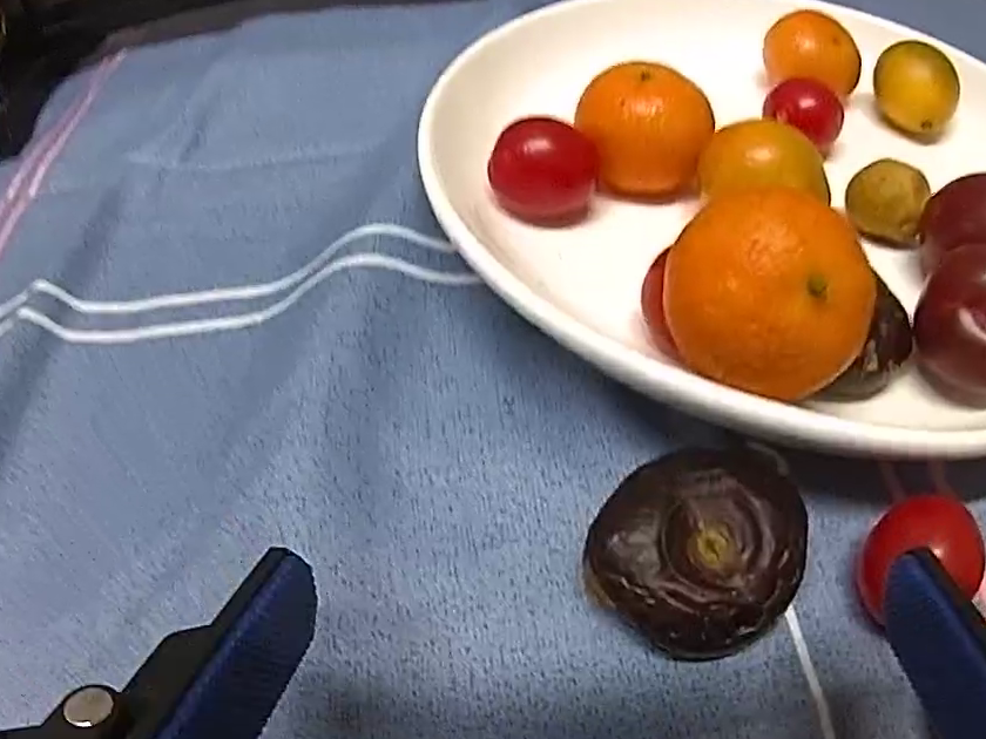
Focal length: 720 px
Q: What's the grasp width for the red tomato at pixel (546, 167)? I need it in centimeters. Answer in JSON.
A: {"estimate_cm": 3.2}
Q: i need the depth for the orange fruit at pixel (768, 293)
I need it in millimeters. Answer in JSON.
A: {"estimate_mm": 129}
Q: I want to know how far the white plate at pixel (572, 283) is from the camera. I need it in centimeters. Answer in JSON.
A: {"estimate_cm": 20.1}
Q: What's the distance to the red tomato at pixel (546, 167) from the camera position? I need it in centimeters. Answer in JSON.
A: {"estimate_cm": 20.1}
